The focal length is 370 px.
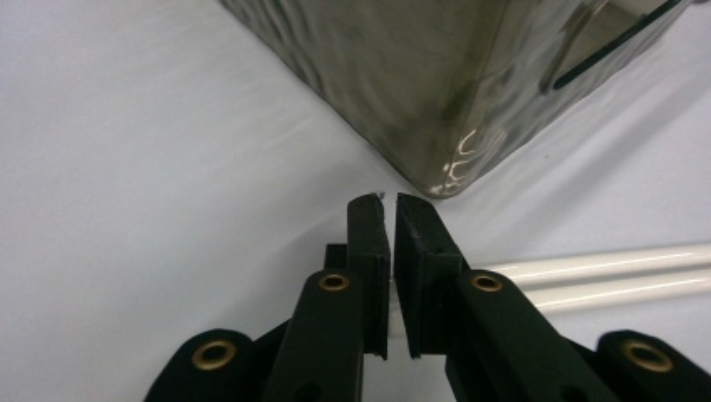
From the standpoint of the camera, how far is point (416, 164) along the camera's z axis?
0.413 feet

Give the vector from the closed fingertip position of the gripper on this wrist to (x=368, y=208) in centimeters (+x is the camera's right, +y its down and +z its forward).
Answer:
(-0.6, -0.6, -2.1)

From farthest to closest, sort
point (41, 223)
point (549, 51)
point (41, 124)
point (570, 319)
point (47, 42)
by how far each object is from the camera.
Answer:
point (47, 42) → point (41, 124) → point (41, 223) → point (570, 319) → point (549, 51)

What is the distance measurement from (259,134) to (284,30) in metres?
0.04

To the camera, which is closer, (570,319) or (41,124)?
(570,319)

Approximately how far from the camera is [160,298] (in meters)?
0.12

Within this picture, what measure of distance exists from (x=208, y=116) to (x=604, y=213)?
0.16 m

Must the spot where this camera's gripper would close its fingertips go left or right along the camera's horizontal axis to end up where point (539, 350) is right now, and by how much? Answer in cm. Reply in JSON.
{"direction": "right", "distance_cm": 1.8}

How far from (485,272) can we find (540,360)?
0.02 m

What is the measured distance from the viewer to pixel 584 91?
5.71 inches

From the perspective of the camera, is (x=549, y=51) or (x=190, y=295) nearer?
(x=549, y=51)

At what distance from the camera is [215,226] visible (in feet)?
0.44

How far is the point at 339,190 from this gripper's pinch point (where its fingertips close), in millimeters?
32

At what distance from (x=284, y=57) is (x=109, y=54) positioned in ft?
0.29

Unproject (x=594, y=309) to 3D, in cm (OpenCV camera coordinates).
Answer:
(7.6, 3.4, 11.5)

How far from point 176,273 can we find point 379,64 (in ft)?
0.32

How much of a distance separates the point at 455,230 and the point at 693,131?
0.11 m

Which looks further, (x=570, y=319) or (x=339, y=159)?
(x=339, y=159)

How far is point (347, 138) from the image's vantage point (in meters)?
0.15

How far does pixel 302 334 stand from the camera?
0.06m

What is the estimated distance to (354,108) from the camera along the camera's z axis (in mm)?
139

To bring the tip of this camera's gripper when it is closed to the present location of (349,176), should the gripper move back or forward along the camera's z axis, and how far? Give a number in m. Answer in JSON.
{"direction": "forward", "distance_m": 0.028}

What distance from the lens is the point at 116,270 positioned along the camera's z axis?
0.13m

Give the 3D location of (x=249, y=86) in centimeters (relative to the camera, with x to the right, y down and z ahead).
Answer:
(-4.8, -5.2, 16.5)

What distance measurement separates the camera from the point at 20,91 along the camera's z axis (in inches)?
6.62

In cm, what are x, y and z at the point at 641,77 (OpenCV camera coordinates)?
(12.7, -5.5, 16.0)

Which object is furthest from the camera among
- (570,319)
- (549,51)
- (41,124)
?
(41,124)
